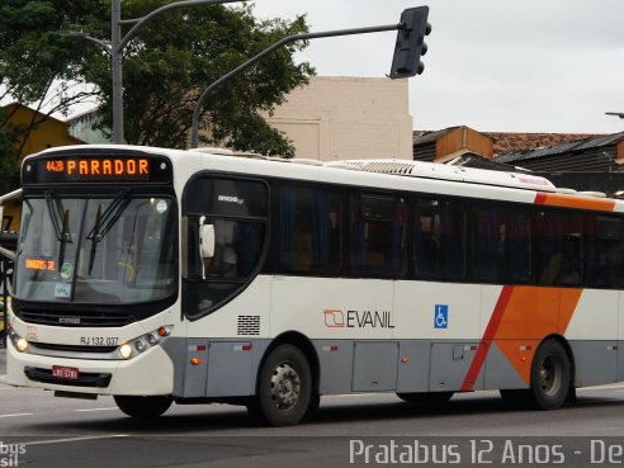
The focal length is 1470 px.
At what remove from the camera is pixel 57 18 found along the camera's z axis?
47821mm

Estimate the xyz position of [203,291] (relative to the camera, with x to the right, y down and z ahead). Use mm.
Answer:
(-1162, 612, 15783)

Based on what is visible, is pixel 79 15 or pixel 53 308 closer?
pixel 53 308

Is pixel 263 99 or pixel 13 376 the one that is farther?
pixel 263 99

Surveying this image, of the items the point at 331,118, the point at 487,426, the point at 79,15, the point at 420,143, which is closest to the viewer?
the point at 487,426

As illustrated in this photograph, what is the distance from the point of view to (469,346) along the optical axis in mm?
19557

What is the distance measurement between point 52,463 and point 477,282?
8.42 meters

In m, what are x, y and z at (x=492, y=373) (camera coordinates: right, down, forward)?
(2.46, 1.90, 19.94)

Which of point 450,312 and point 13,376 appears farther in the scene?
point 450,312

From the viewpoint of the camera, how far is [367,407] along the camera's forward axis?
67.7 feet

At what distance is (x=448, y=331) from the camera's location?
755 inches

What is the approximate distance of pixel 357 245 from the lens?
1781cm

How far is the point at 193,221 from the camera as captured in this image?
15.7 metres

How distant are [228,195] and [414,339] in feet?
12.1

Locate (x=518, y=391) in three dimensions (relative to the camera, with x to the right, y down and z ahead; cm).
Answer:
(297, 226, 2112)

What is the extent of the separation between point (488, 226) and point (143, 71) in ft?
98.0

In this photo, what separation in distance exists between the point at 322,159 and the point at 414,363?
46294mm

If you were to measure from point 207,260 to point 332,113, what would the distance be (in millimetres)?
50201

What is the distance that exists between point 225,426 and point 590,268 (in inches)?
288

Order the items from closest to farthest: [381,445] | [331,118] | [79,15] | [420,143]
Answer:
[381,445], [79,15], [331,118], [420,143]

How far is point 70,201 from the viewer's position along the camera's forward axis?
52.5 ft

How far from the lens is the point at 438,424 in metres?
17.8

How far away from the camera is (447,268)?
63.0 ft
